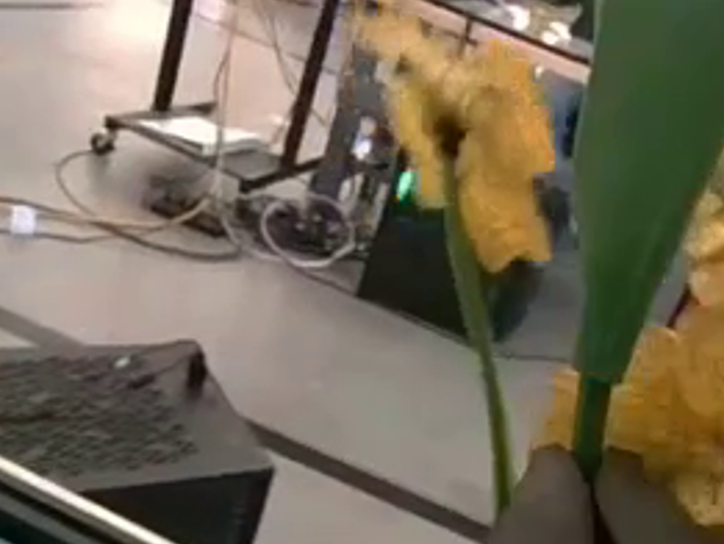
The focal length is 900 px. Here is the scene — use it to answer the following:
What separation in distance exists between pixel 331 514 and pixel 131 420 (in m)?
0.921

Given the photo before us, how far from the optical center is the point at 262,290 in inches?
103.72

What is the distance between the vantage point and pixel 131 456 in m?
0.885

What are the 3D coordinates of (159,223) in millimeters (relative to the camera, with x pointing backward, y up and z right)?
(-2790, 138, -581)

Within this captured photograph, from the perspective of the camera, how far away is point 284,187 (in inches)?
116.73

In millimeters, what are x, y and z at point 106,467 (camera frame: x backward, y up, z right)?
(-862, -181, -231)

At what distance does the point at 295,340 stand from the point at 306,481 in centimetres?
60.5

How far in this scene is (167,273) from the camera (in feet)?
8.425

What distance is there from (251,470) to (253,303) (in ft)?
5.378

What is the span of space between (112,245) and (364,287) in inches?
27.68

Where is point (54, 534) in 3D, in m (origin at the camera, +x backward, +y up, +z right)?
(-0.381, -0.107, -0.123)

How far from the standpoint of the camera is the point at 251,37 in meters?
3.311

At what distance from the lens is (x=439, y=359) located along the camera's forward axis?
2550 millimetres

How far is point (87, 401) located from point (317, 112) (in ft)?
7.146

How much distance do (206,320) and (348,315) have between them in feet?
1.477

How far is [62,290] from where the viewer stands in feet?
7.557

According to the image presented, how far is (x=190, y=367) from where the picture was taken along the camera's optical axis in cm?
106.0

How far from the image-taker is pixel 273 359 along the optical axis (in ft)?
7.491
